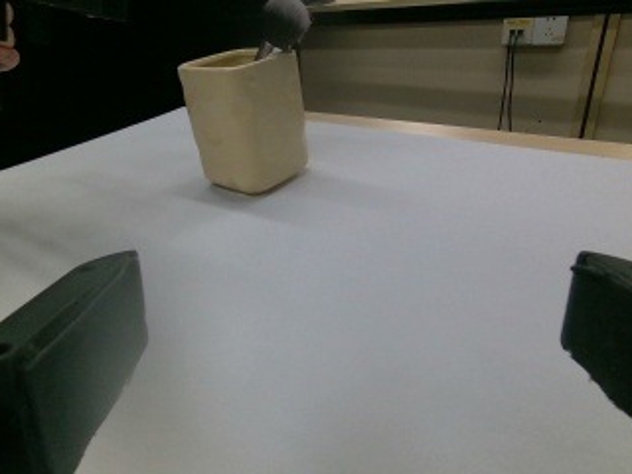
How wide is the cream square cup at (241,93), so I know how far to open the claw? Answer: 9.5 cm.
depth of the cream square cup at (241,93) Answer: 32.7 cm.
How far from the camera would you say the black-handled makeup brush at (281,38) is? Answer: 34.4 cm.
